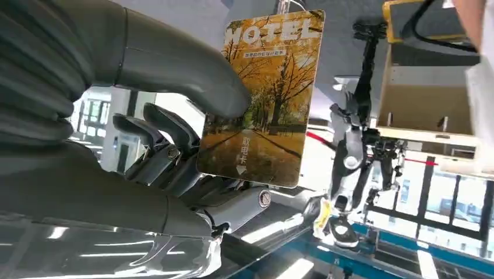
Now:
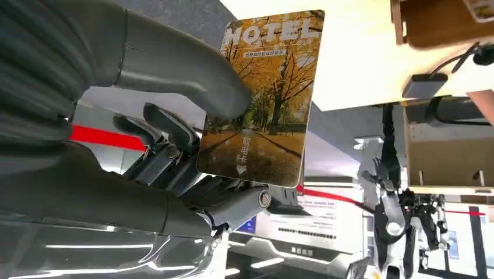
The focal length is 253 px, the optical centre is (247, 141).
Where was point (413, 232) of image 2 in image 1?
[369, 169]
